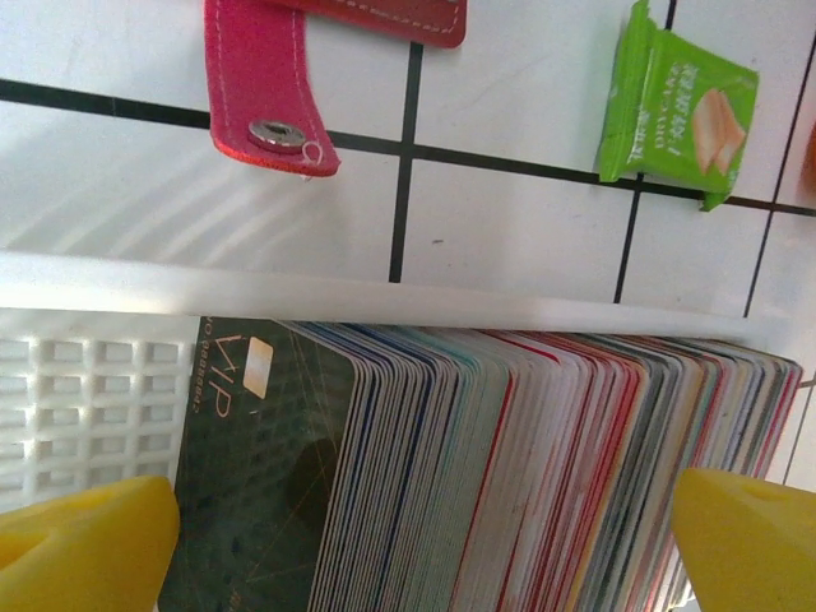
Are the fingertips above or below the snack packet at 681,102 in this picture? below
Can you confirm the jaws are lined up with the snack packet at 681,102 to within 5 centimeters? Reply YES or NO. NO
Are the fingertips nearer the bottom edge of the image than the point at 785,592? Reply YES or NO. NO
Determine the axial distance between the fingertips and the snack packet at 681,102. 11.1 centimeters
